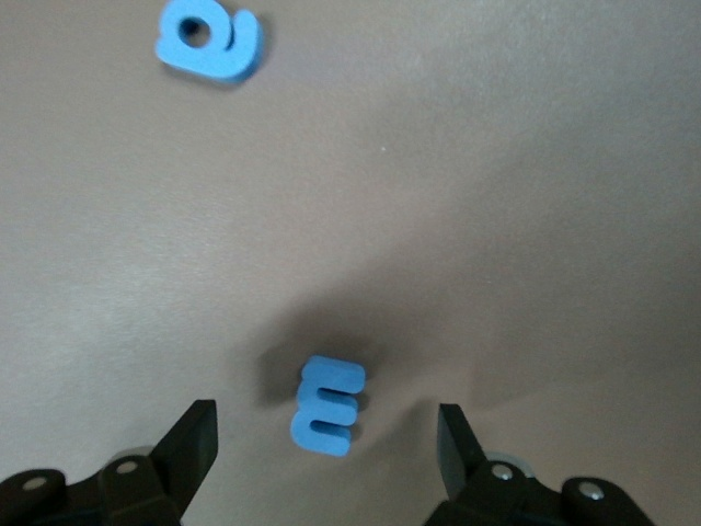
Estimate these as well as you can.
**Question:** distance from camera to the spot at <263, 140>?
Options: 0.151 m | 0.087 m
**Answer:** 0.151 m

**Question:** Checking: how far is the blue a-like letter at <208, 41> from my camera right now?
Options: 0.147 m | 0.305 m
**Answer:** 0.147 m

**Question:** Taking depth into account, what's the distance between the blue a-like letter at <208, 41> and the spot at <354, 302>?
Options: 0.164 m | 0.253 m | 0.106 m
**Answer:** 0.106 m

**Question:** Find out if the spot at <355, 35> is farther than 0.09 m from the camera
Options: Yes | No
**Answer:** Yes

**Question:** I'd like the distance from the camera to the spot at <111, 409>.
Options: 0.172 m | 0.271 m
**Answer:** 0.172 m

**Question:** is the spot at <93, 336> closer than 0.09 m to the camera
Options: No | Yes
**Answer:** No

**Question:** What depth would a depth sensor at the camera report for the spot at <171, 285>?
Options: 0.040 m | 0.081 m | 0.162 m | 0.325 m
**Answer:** 0.162 m

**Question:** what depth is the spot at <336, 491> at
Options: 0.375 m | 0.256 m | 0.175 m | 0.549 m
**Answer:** 0.175 m

